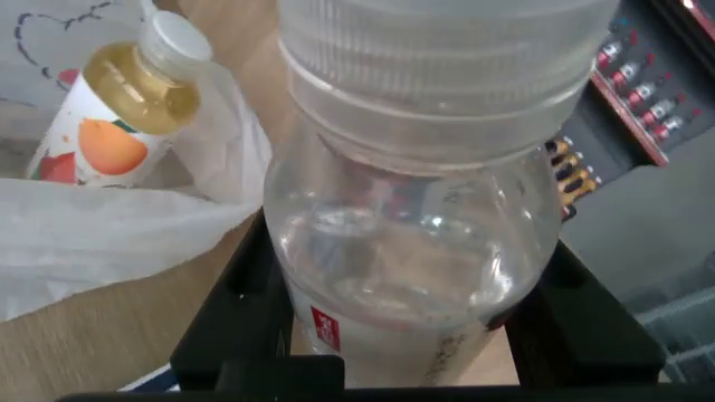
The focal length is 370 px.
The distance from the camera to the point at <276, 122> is 43.6 cm.
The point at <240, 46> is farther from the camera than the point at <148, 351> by 19.0 cm.
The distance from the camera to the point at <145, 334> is 26.4 cm.
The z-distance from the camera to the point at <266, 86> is 43.8 cm.
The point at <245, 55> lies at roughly 44.7 cm from the camera.
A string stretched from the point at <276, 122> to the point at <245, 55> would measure 9.5 cm.
